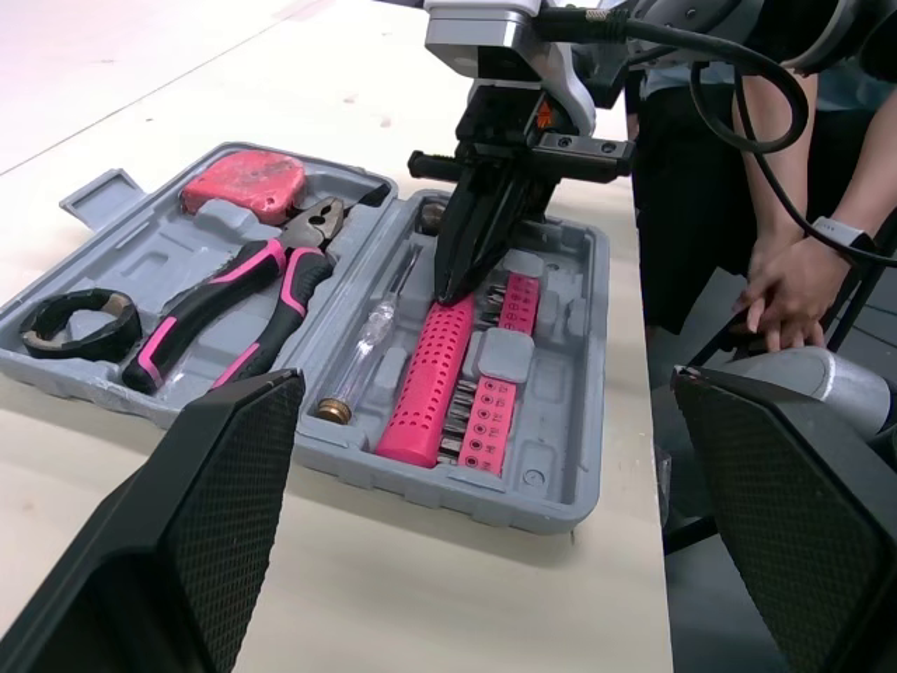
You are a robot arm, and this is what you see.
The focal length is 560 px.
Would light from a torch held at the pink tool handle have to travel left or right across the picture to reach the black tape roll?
left

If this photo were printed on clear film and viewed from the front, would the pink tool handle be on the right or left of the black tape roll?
right

